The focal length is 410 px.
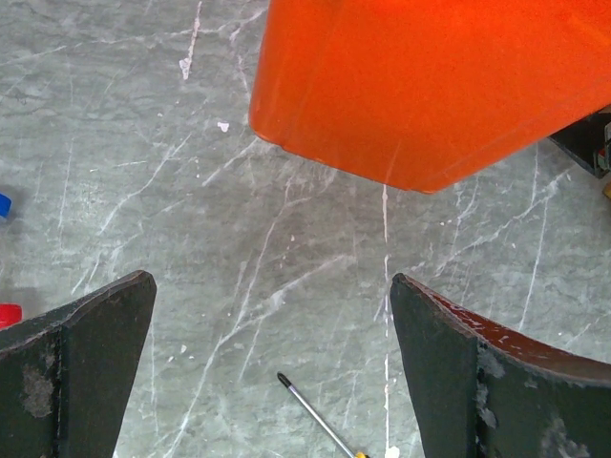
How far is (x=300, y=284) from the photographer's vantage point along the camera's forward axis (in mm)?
397

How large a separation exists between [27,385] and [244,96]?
402 mm

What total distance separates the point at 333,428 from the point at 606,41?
0.344 meters

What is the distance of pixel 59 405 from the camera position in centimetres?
8.6

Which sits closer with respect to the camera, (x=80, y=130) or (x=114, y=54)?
(x=80, y=130)

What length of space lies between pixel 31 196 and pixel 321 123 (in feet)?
0.866

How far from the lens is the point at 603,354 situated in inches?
18.69

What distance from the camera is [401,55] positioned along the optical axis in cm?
27.2

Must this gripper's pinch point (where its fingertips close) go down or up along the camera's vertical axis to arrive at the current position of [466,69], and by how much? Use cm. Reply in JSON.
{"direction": "up", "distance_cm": 12.2}

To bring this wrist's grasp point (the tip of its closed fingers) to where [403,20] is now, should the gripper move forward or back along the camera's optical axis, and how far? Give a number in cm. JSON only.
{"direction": "forward", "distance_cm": 9.6}

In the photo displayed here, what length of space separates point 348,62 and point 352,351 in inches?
10.08

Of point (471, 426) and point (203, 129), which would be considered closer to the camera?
point (471, 426)

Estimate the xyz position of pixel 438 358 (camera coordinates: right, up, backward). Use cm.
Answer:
(3.3, -3.2, -10.3)

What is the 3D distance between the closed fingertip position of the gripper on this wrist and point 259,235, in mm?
253

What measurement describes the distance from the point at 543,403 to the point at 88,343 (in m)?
0.096

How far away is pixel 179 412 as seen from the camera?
337 millimetres

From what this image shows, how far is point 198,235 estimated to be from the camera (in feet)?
1.257

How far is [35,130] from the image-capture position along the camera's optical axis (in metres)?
0.368

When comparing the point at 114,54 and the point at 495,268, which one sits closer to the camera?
the point at 114,54

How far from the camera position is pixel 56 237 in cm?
34.8

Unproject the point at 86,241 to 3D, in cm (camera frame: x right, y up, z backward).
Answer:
(-19.3, -1.1, -35.4)

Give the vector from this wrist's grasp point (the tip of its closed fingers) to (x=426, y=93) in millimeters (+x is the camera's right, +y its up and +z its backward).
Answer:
(100, 116, -153)

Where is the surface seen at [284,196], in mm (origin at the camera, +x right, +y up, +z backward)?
(-21, 33, -419)

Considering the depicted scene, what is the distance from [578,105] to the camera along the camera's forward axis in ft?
0.920

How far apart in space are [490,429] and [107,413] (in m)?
0.095

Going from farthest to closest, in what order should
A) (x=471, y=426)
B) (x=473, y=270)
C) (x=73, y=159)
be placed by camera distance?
(x=473, y=270) > (x=73, y=159) > (x=471, y=426)

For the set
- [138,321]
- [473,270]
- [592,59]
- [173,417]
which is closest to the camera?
[138,321]
